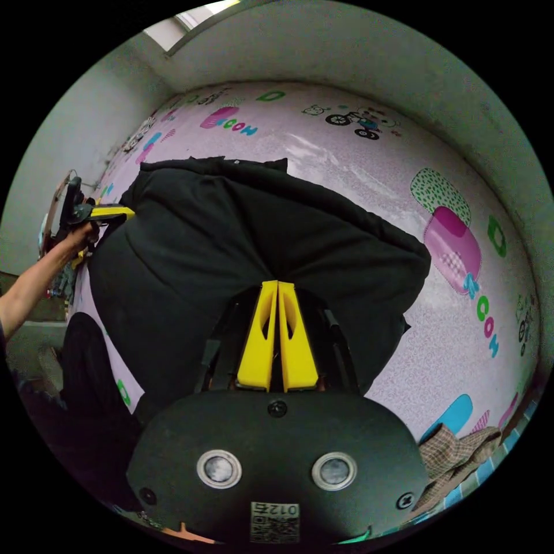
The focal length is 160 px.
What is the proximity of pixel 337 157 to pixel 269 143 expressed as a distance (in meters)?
0.140

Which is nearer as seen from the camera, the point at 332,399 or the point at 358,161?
the point at 332,399

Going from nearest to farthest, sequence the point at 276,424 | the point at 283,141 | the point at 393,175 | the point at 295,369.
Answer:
the point at 276,424, the point at 295,369, the point at 393,175, the point at 283,141

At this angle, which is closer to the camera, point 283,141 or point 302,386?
point 302,386

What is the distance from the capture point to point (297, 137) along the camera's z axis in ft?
0.804

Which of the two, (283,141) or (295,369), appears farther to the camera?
(283,141)

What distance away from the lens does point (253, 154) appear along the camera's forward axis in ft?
0.858

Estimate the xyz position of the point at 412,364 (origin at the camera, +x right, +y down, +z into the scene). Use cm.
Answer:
(18.6, 11.4, 16.0)

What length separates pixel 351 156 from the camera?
0.706 feet

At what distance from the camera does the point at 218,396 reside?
0.045 metres

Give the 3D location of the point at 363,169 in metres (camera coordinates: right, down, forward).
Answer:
(0.140, -0.185, 0.208)

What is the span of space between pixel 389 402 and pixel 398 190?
32.2 cm

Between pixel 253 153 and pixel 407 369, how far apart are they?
0.452m

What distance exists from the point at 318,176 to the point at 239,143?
21.2cm

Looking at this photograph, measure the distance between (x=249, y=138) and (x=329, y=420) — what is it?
43.8 centimetres

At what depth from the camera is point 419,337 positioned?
6.41 inches

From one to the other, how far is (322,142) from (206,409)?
0.373 m

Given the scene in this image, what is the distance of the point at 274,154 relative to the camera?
250 mm

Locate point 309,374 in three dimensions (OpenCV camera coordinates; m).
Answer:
(0.013, 0.039, 0.061)

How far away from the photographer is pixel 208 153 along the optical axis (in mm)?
298

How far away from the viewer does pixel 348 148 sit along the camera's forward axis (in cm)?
21.8

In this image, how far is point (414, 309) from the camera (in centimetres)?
17.0

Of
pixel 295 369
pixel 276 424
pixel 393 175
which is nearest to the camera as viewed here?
pixel 276 424
